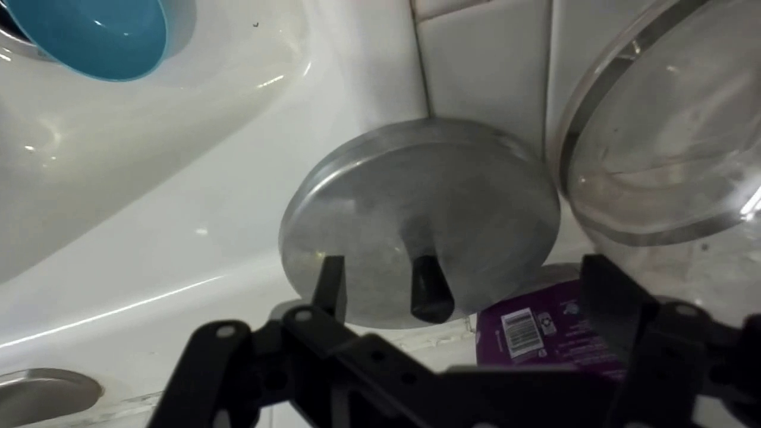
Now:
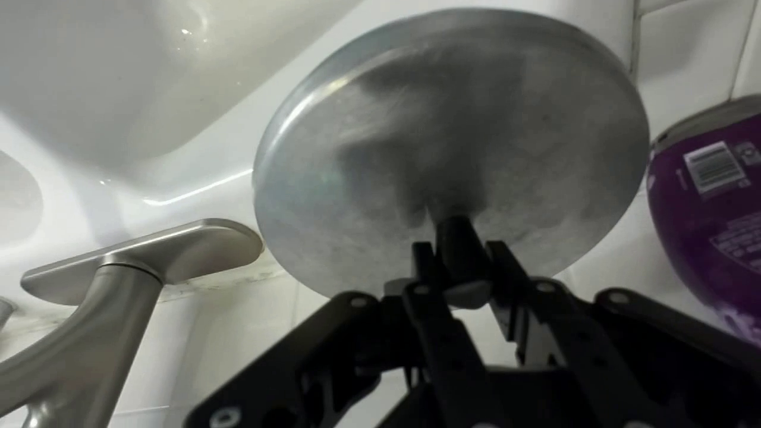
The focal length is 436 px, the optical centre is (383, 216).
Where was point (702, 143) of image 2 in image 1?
[514, 307]
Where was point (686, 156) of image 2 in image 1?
[503, 317]
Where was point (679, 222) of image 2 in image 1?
hidden
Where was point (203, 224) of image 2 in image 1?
[24, 377]
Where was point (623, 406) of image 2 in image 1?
on the gripper
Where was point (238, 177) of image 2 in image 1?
[68, 331]
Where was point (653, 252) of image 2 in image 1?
hidden
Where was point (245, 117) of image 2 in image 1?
[87, 256]
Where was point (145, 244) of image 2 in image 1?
out of view
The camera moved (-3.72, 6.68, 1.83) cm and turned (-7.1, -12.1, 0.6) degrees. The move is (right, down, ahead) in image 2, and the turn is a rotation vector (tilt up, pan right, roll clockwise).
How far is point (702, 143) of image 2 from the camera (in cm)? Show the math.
Match in image 1: (514, 307)
Lens distortion: small
With the camera's turn undone = (514, 307) rotated by (7.1, 12.1, -0.6) degrees = (620, 255)
Parallax in y = 255 - 143 = 112 px
Pixels from centre = 255 - 216 = 39 px
Depth = (focal length · move down - pixels from centre · move ahead) / parallax = (436 · 6.68 - 39 · 1.83) / 112 = (2912.48 - 71.37) / 112 = 2841.11 / 112 = 25.4 cm
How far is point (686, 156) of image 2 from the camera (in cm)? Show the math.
Match in image 1: (503, 317)
Lens distortion: small
With the camera's turn undone = (503, 317) rotated by (7.1, 12.1, -0.6) degrees = (607, 266)
Parallax in y = 266 - 156 = 110 px
Pixels from centre = 266 - 216 = 50 px
Depth = (focal length · move down - pixels from centre · move ahead) / parallax = (436 · 6.68 - 50 · 1.83) / 110 = (2912.48 - 91.5) / 110 = 2820.98 / 110 = 25.6 cm
